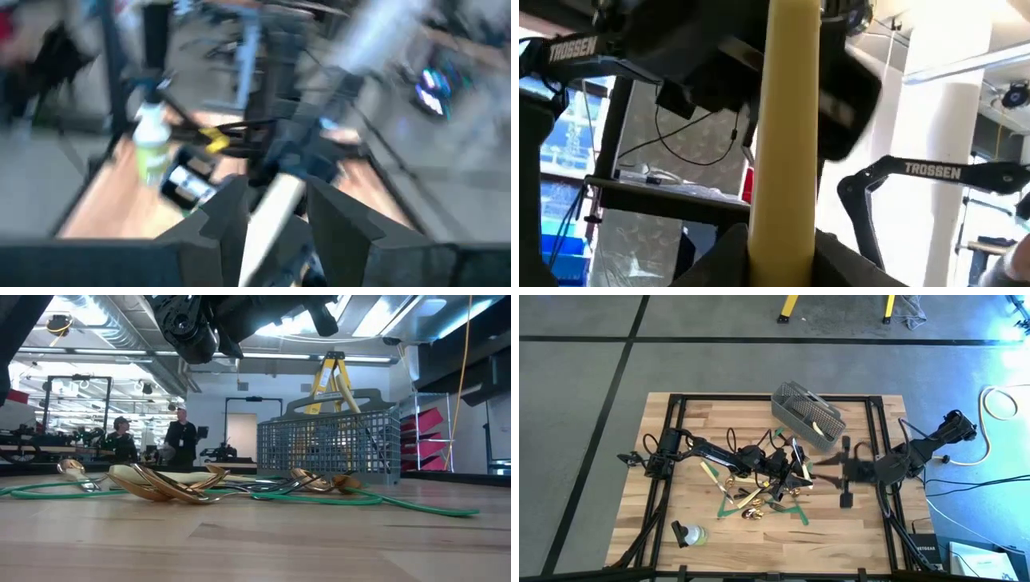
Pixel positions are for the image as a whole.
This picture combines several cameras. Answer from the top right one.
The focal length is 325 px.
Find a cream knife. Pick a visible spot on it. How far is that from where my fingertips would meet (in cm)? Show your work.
Where the fingertips would meet: at (766, 239), depth ≈ 11.0 cm
Cream knife: at (782, 150), depth ≈ 8.2 cm
Forward = object depth − fingertip depth = 8.2 − 11.0 = -2.8 cm
Right of the fingertips ≈ 0.1 cm
Down from the fingertips ≈ -2.7 cm
Distance = √(forward² + right² + down²) = √((-2.8)² + 0.1² + (-2.7)²) = 3.9 cm
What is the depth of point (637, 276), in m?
1.824
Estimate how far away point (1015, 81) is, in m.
2.402
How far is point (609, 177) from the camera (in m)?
0.713
